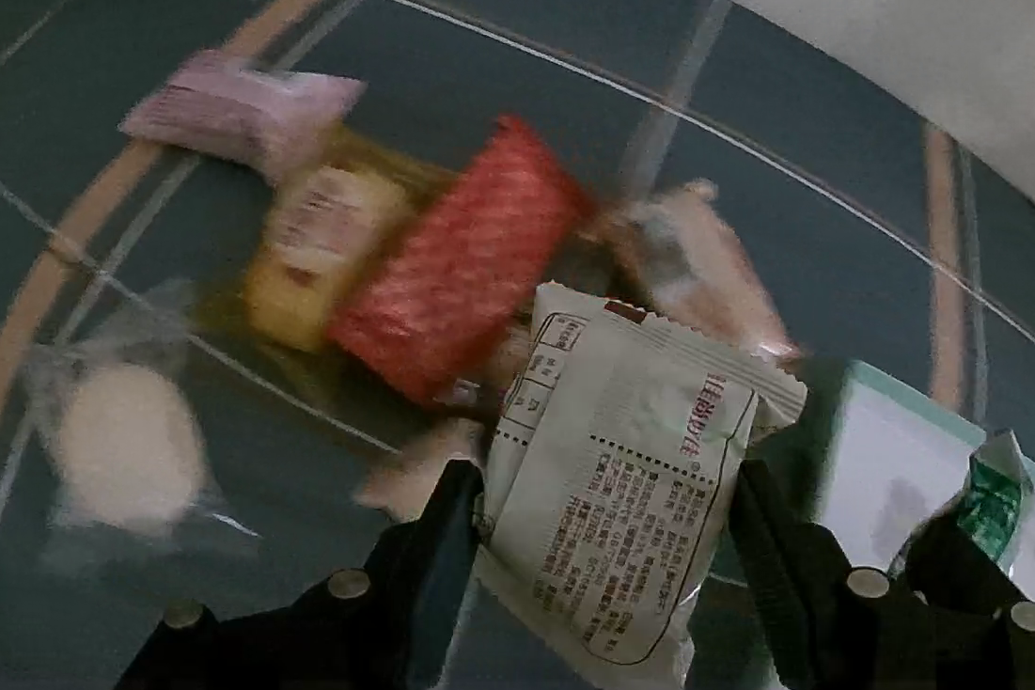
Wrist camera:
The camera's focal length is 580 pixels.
Numbering them 1 and 2 from the left in this photo, which gets number 1, the white packet at <616, 462> or the red packet at <439, 305>?
A: the white packet B: the red packet
B
If the red packet at <439, 305> were perfectly sharp in this shot, would any blur on the white packet at <616, 462> come from it being behind the focus or in front of the focus?
A: behind the focus B: in front of the focus
B
To widen the gap between the white packet at <616, 462> and the red packet at <439, 305>, which way in the picture should the white packet at <616, 462> be slid, right or left?
A: left B: right
B
If a depth cutoff kept only the closer of the white packet at <616, 462> and the red packet at <439, 305>, would the white packet at <616, 462> be cut out?
A: no B: yes
A
